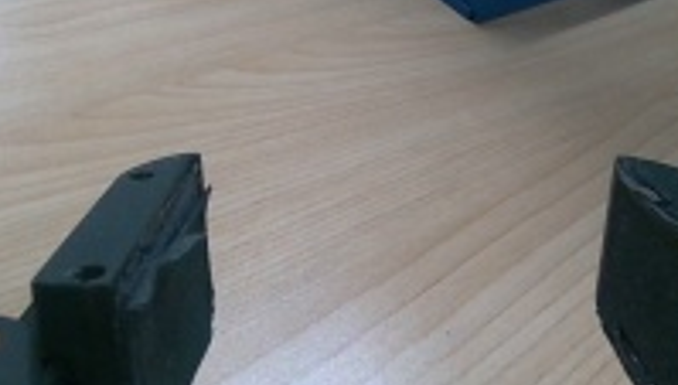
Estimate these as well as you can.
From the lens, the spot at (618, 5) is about 16.2 inches away.
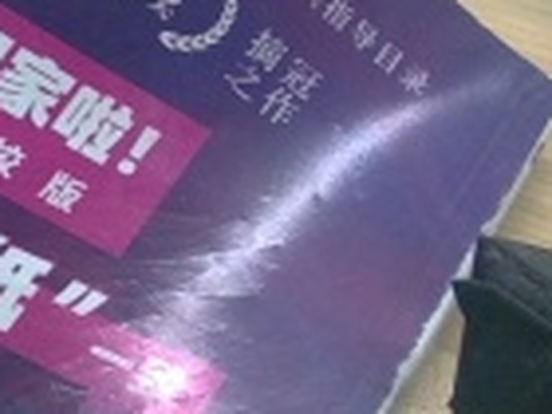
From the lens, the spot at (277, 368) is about 4.6 inches away.
